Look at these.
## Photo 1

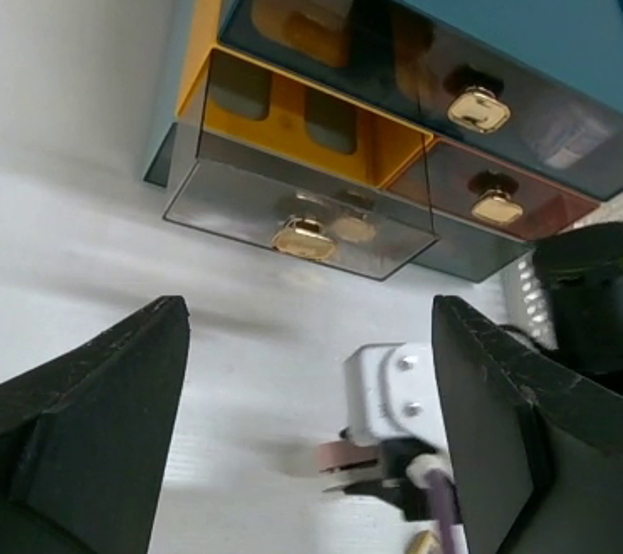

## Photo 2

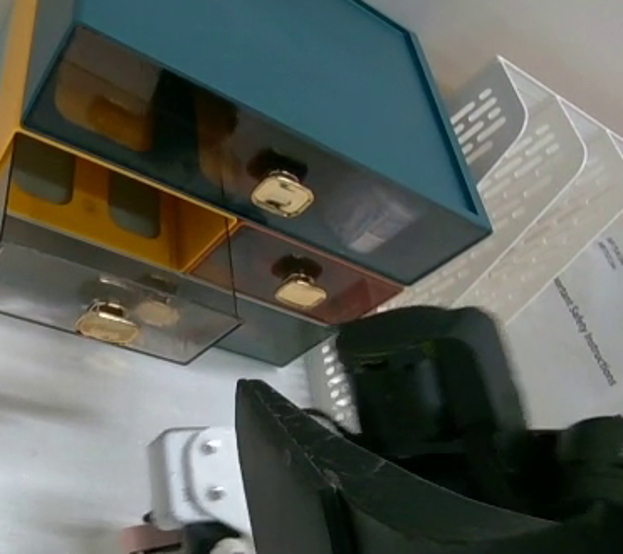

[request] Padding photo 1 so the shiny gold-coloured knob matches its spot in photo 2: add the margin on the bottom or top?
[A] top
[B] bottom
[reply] [A] top
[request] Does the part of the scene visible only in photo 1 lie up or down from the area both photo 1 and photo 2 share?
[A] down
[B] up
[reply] [A] down
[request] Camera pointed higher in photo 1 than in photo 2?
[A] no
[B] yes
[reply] [A] no
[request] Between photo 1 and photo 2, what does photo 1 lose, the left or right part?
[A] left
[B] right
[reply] [B] right
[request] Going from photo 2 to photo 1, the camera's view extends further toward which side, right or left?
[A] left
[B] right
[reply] [A] left
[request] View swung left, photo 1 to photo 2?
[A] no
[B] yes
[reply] [A] no
